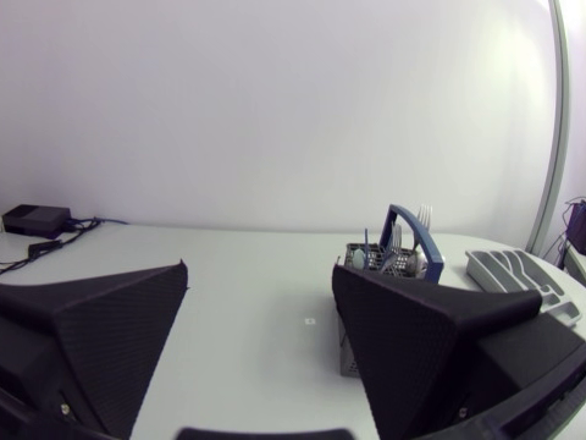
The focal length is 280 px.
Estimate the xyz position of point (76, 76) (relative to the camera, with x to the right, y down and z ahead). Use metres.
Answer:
(-0.624, -0.411, 0.539)

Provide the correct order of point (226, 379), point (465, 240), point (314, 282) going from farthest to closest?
1. point (465, 240)
2. point (314, 282)
3. point (226, 379)

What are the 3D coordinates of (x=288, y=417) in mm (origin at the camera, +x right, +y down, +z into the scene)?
(2, 254, 291)

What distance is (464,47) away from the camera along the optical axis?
0.687 meters

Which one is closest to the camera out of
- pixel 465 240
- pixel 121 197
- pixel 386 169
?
pixel 121 197

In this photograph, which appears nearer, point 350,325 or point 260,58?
point 350,325

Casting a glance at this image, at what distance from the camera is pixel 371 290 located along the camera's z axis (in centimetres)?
7.9

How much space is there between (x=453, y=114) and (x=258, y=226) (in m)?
0.752

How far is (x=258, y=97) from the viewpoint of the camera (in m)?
0.672

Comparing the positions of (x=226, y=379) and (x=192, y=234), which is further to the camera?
(x=192, y=234)

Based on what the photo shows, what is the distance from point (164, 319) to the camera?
0.260 ft

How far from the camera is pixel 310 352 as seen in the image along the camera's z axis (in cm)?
40.6

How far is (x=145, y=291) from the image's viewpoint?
6.9 cm

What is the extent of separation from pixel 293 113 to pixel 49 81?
30.63 inches

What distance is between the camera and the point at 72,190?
0.669 m

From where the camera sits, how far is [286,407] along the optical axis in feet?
1.003

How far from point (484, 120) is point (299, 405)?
1.050 meters

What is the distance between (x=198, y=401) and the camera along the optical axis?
29.1cm

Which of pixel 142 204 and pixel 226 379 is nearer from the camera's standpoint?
pixel 226 379

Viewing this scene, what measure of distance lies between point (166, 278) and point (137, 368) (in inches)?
1.25

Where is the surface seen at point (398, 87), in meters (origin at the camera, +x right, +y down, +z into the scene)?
(0.326, -0.386, 0.719)

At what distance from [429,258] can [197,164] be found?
2.057ft

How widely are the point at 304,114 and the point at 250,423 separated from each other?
697 mm
